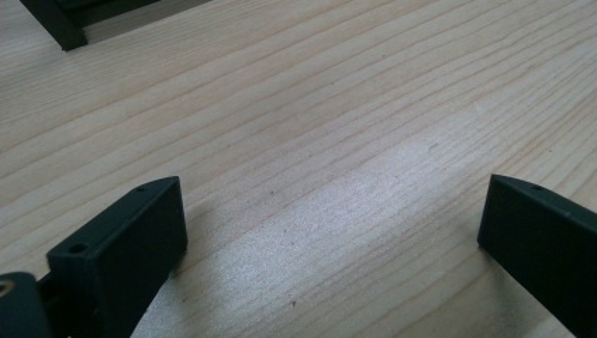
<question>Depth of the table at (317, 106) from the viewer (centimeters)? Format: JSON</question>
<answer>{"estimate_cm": 10.4}</answer>
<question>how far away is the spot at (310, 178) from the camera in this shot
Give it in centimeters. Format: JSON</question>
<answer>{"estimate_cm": 9.2}</answer>
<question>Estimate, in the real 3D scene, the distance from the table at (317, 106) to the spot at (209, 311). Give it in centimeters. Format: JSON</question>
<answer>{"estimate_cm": 7.0}</answer>
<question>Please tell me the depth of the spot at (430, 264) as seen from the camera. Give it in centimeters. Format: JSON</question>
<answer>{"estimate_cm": 8.0}</answer>
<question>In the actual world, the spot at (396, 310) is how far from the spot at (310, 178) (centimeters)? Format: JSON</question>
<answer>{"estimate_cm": 4.2}</answer>
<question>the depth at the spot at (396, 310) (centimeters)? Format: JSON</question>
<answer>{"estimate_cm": 7.5}</answer>
